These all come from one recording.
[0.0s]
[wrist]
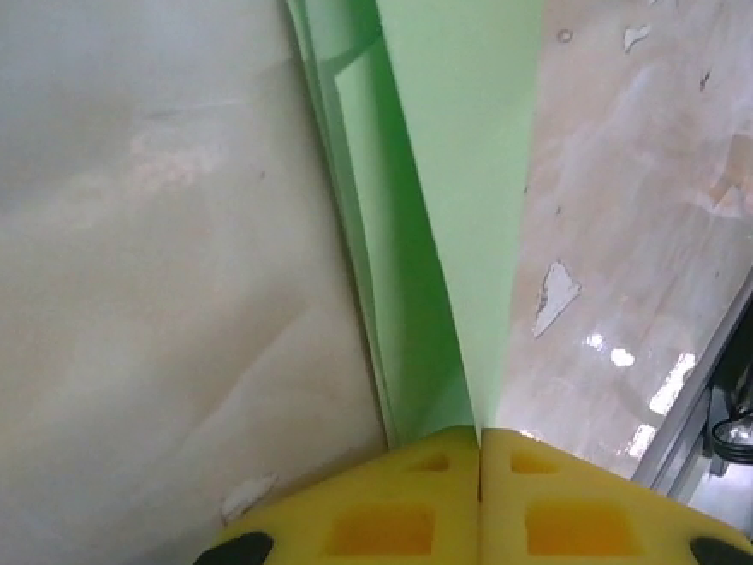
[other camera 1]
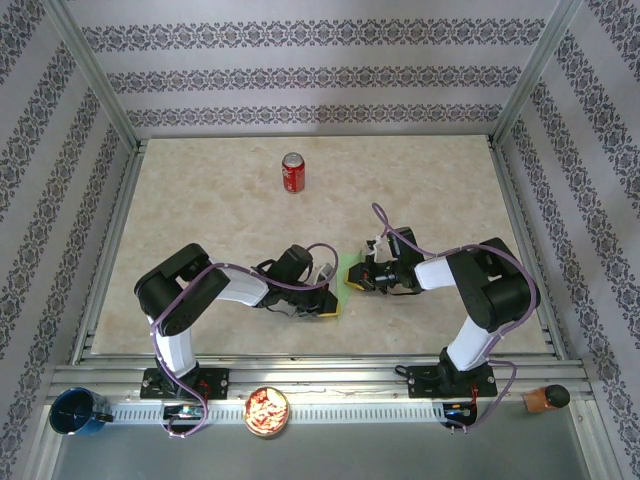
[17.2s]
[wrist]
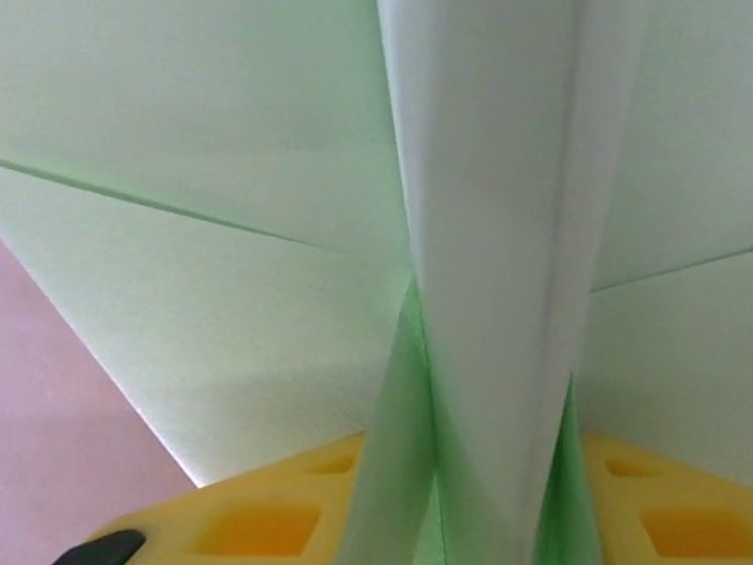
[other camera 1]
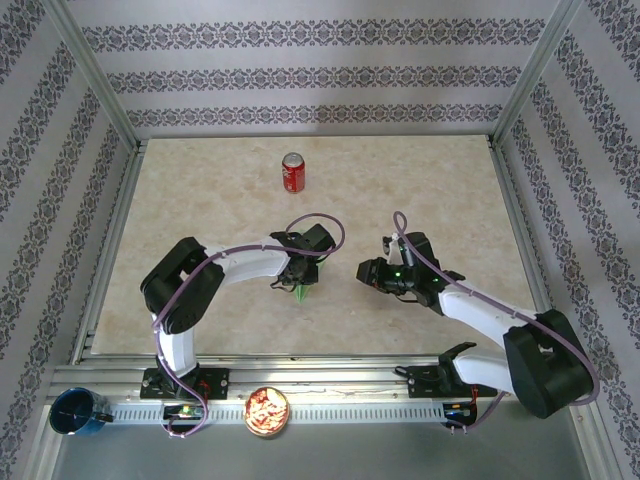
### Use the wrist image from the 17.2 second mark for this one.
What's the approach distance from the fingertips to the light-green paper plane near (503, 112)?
1.2 cm.

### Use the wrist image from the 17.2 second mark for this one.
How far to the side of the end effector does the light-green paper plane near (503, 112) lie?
Right by 0.3 cm.

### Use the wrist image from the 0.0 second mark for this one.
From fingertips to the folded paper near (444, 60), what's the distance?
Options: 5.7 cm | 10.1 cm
5.7 cm

